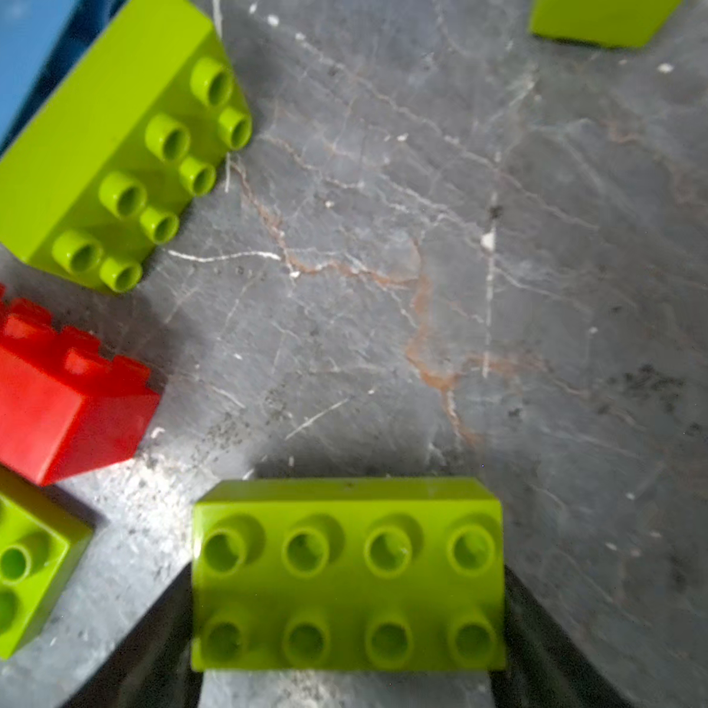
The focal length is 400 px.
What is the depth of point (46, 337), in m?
0.090
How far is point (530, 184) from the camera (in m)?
0.112
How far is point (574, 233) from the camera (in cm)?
11.0
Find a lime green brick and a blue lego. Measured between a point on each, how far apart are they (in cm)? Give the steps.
Lime green brick: pixel (82, 197), depth ≈ 8.6 cm
Blue lego: pixel (27, 40), depth ≈ 8.8 cm
Offset in the image plane ≈ 3.6 cm
Depth offset = 8.8 − 8.6 = 0.2 cm
Total distance = √(offset in the image plane² + depth offset²) = √(3.6² + 0.2²) = 3.6 cm
